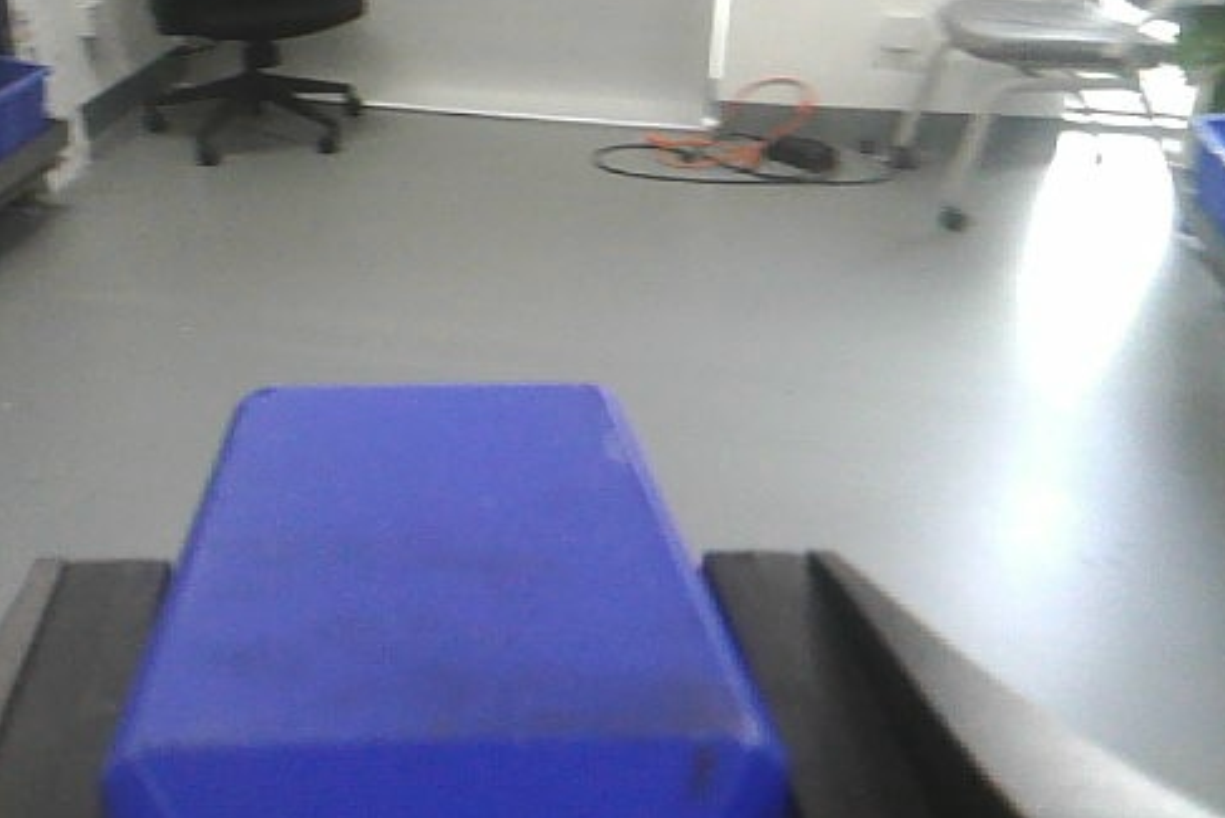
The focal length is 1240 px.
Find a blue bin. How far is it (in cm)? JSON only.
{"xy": [446, 705], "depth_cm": 8.3}
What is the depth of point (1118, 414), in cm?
206.9
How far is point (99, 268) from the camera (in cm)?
266.0
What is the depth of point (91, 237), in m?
2.817
